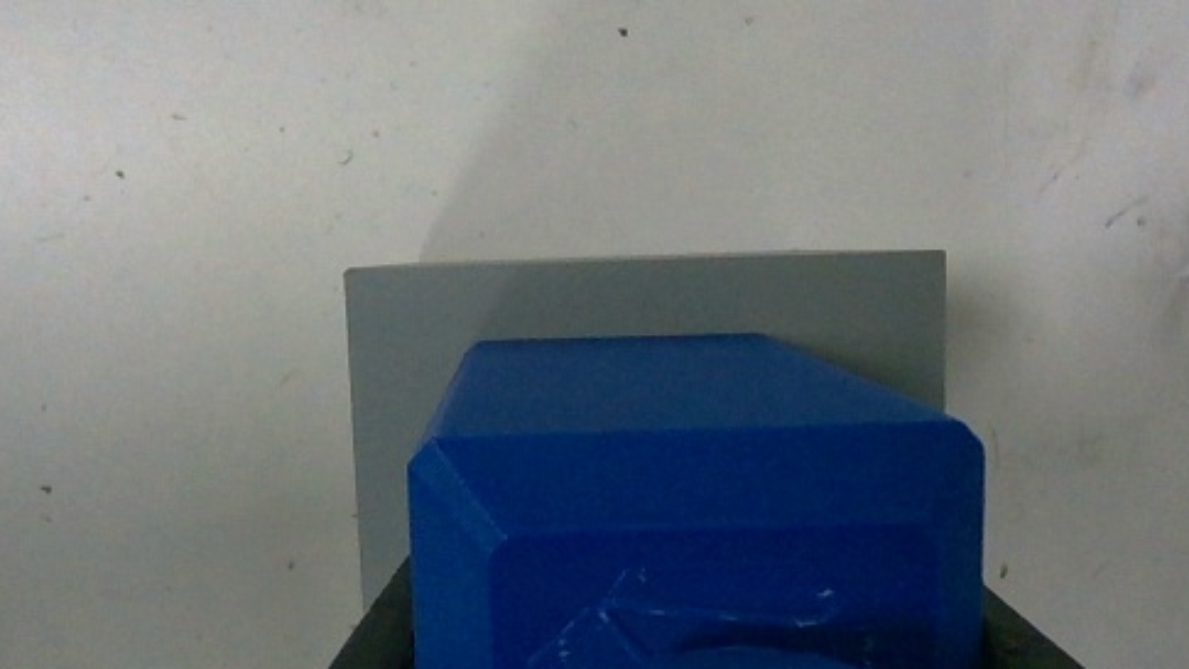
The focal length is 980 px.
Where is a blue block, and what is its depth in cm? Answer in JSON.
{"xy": [631, 503], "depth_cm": 7.1}
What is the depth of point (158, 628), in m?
0.229
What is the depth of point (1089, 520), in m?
0.233
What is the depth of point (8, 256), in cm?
22.1
